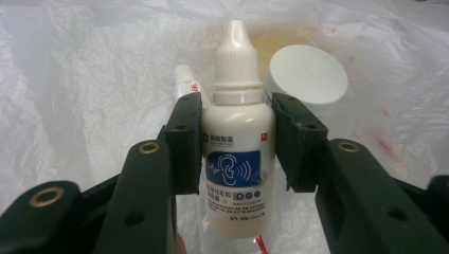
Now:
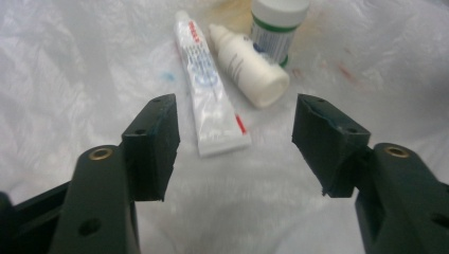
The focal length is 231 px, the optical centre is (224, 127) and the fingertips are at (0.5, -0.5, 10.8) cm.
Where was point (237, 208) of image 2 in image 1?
out of view
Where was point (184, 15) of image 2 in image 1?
[187, 74]
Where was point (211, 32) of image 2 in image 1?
[217, 97]
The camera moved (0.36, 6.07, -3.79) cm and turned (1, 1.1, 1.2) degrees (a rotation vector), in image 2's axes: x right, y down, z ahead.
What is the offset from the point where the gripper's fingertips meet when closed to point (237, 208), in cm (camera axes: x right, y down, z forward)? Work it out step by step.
Same point in image 1: out of view, so can't triangulate
Depth by eye ~ 13.0 cm
Right of the camera = (x - centre x) * depth / focal length = (237 - 224) * 13.0 / 231 = 0.7 cm
Down from the camera = (y - centre y) * depth / focal length = (208 - 127) * 13.0 / 231 = 4.6 cm
Offset = (right, down, depth) - fingertips = (0.7, 4.6, 13.0) - (0.5, -0.5, 10.8) = (0.2, 5.1, 2.2) cm
Would the fingertips close on that exact spot? no
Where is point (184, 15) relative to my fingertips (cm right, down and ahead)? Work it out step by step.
Same point in image 1: (187, 74)
Lens distortion: small
Corrected for the turn = (187, 74) rotated by (-1, -1.1, -1.2) degrees = (182, 79)
Parallax in y = 79 - 15 = 64 px
Pixels from centre = 79 - 127 = -48 px
Depth = (focal length * move down - pixels from centre * move ahead) / parallax = (231 * 6.07 - (-48) * (-3.79)) / 64 = (1402.17 - 181.92) / 64 = 1220.25 / 64 = 19.1 cm
Right of the camera = (x - centre x) * depth / focal length = (184 - 224) * 19.1 / 231 = -3.3 cm
Down from the camera = (y - centre y) * depth / focal length = (15 - 127) * 19.1 / 231 = -9.3 cm
Offset = (right, down, depth) - fingertips = (-3.3, -9.3, 19.1) - (0.5, -0.5, 10.8) = (-3.8, -8.8, 8.3) cm
Would the fingertips close on that exact spot? no
